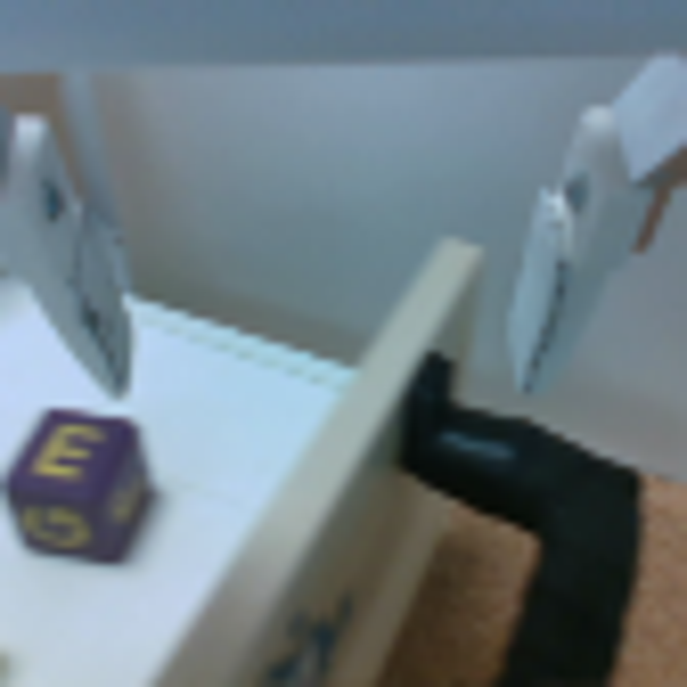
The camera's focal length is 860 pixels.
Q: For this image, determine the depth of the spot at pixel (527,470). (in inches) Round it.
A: 10 inches
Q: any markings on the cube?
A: Yes, it has yellow letters on its faces, including an E on top.
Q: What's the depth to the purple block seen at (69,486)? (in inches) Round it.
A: 11 inches
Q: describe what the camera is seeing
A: Two pale gripper fingers hang over an open, white-bottomed drawer or box with a purple lettered cube inside, and a black bent part is up against the outside of its wall.
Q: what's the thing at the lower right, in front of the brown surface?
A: a bent black arm or tube
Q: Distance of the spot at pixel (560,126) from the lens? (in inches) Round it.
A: 15 inches
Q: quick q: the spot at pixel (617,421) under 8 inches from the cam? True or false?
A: False
